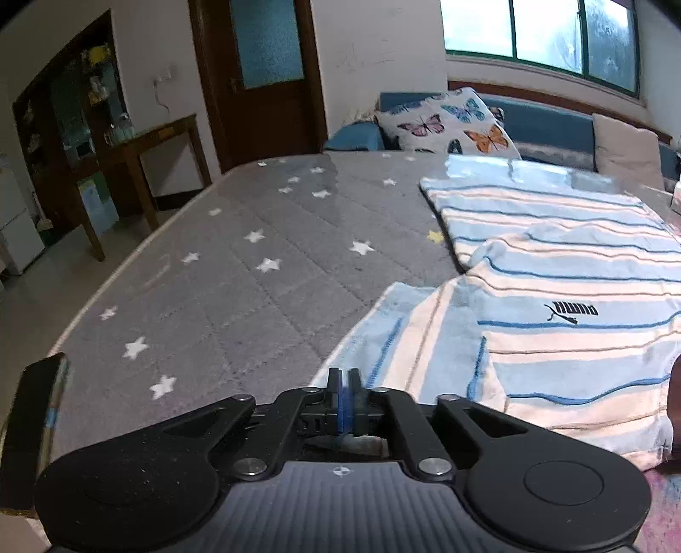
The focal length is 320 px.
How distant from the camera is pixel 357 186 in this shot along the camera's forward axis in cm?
42.7

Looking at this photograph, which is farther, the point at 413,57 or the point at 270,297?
the point at 413,57

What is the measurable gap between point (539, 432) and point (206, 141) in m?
2.57

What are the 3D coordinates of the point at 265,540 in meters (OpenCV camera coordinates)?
(-0.014, 0.043, 0.043)

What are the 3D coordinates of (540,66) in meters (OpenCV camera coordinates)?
(1.615, -1.913, 1.660)

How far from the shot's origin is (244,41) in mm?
1735

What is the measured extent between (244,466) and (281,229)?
314 millimetres

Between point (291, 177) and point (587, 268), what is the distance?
17.65 inches

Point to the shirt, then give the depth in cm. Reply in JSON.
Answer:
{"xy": [553, 340], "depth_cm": 18.2}

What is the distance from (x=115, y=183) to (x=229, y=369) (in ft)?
10.85

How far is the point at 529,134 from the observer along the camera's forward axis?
1464mm

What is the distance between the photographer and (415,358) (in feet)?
0.60

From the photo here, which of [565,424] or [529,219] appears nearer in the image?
[565,424]

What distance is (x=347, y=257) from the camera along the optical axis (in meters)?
0.29

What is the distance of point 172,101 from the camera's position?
1805 millimetres

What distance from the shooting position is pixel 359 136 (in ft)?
4.16

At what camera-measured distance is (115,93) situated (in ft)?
5.88

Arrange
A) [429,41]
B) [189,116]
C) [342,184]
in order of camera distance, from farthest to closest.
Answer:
1. [189,116]
2. [429,41]
3. [342,184]
